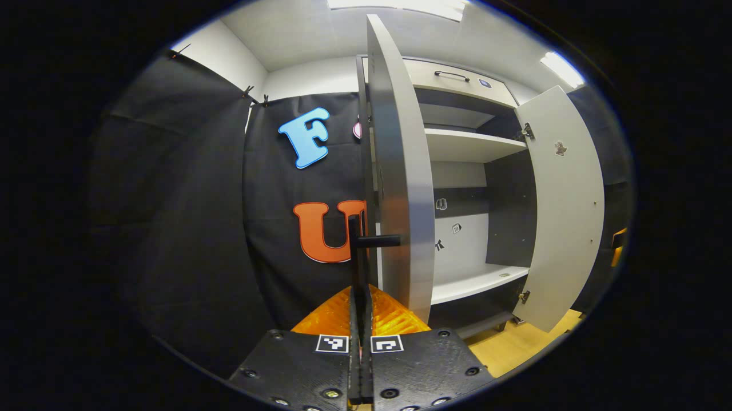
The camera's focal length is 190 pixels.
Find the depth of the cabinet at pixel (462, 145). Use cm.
42.7 centimetres

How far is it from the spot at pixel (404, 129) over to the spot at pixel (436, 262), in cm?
64.7 centimetres

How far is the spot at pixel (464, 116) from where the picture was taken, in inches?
19.6 inches

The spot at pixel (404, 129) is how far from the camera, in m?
0.097 metres

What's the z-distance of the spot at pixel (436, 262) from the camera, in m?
0.621 metres

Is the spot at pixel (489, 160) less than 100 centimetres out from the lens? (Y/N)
Y

